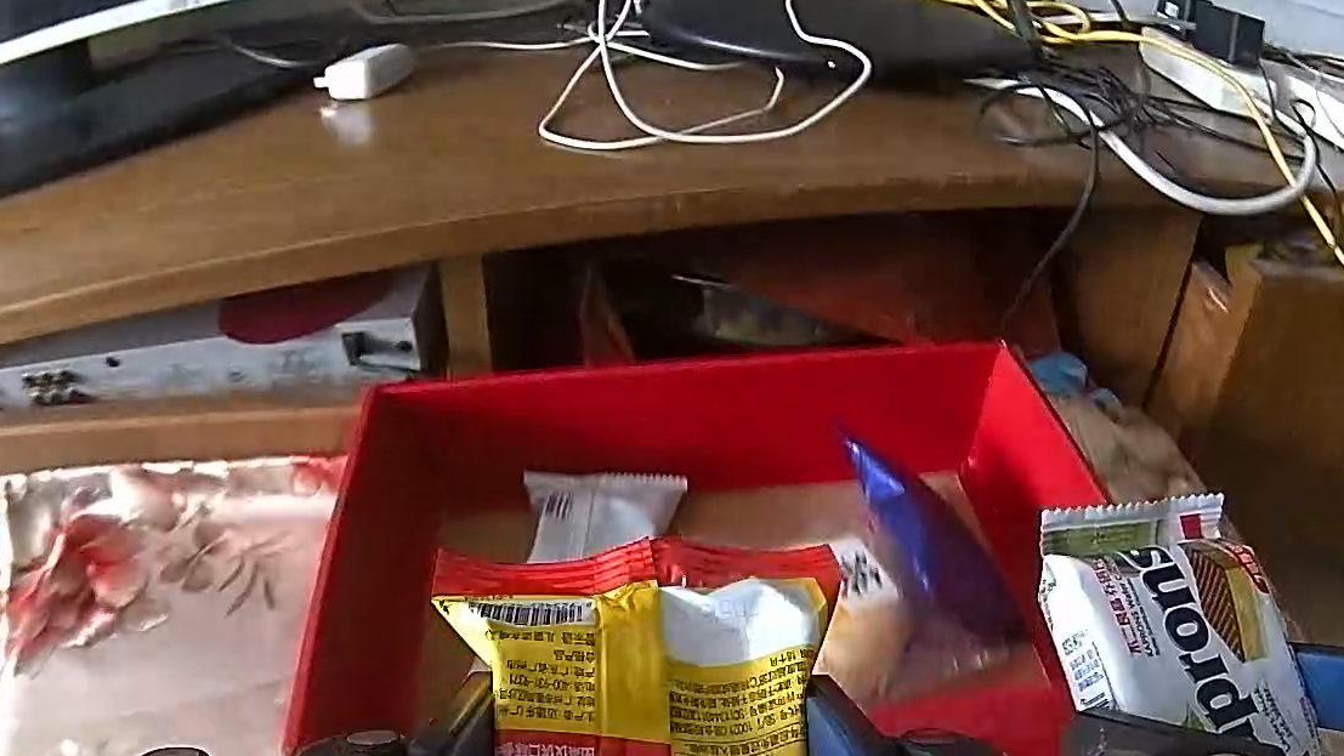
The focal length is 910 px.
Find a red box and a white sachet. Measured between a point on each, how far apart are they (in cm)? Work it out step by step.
Red box: pixel (665, 410), depth ≈ 38.6 cm
White sachet: pixel (605, 506), depth ≈ 36.6 cm
Offset in the image plane ≈ 4.7 cm
Depth offset = 38.6 − 36.6 = 2.0 cm
Distance = √(offset in the image plane² + depth offset²) = √(4.7² + 2.0²) = 5.1 cm
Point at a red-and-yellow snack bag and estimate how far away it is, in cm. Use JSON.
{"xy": [665, 737], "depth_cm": 13.5}
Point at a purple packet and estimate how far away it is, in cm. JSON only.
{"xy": [919, 544], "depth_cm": 31.8}
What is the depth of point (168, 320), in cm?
42.6
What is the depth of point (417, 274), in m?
0.439
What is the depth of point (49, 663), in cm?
33.1
